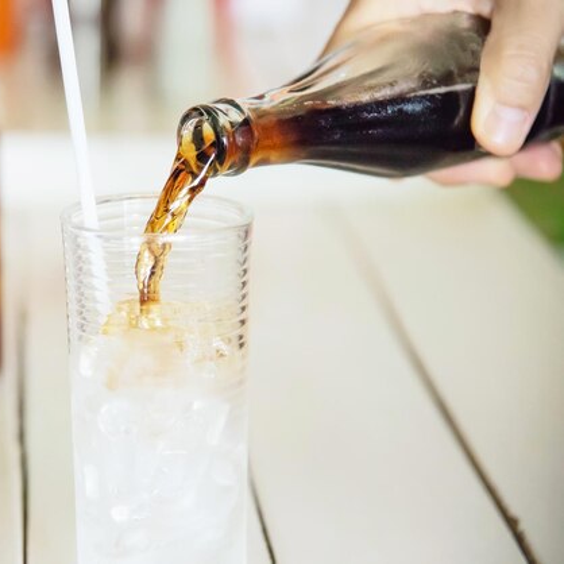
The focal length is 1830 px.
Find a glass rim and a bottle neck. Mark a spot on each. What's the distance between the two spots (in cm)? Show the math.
Glass rim: at (141, 236), depth ≈ 63.6 cm
Bottle neck: at (224, 134), depth ≈ 66.2 cm
Difference in the image plane ≈ 4.8 cm
Depth difference = 66.2 - 63.6 = 2.6 cm
Distance = √(difference in the image plane² + depth difference²) = √(4.8² + 2.6²) = 5.5 cm
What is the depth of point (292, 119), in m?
0.698
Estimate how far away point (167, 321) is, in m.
0.644
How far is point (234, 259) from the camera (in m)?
0.648
